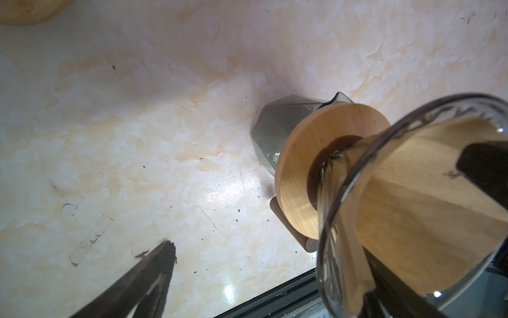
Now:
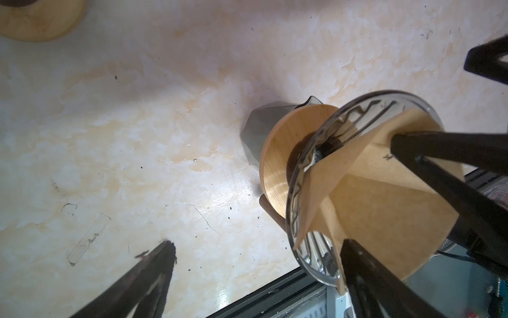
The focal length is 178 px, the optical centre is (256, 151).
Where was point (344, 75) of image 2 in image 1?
[369, 66]
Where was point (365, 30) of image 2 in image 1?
[397, 13]
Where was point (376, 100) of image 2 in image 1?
[448, 107]
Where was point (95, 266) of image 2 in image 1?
[99, 267]
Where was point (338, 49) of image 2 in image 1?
[364, 35]
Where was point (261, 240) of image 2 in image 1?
[270, 243]
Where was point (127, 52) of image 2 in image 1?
[126, 38]
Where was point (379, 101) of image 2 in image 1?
[452, 107]
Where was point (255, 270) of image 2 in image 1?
[263, 273]
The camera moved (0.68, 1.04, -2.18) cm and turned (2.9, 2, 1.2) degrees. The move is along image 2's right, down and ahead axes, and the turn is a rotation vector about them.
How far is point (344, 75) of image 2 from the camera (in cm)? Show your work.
Same point in image 1: (369, 66)
Lens distortion: small, but non-square pixels can throw off triangulation
Estimated depth ≈ 26.5 cm
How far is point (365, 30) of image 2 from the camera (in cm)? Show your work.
Same point in image 1: (397, 13)
Lens distortion: small, but non-square pixels can throw off triangulation
Estimated depth ≈ 26.1 cm
